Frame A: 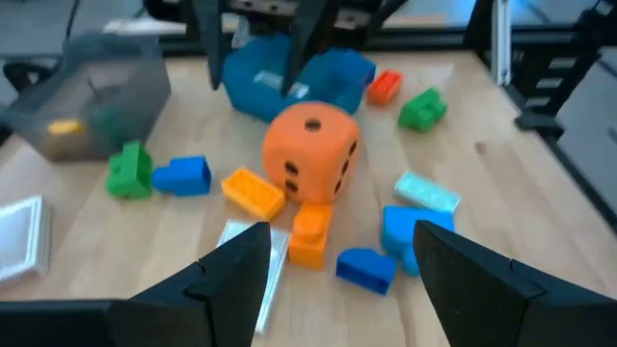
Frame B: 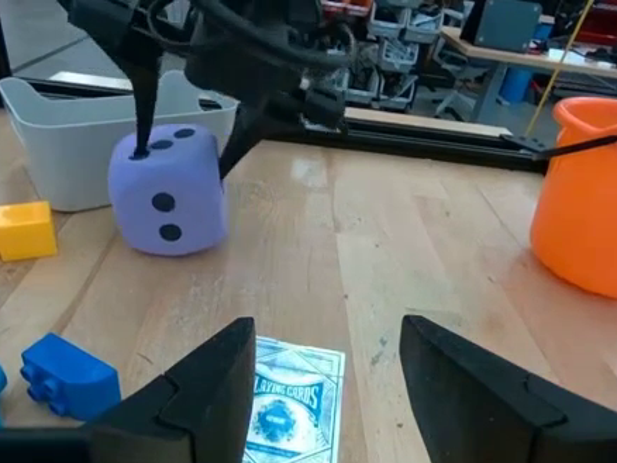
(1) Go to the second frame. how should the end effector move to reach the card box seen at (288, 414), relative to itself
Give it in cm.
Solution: 0.8 cm left, then 10.5 cm down, then 9.7 cm forward
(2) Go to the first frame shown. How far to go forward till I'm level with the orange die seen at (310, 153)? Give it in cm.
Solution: around 18.0 cm
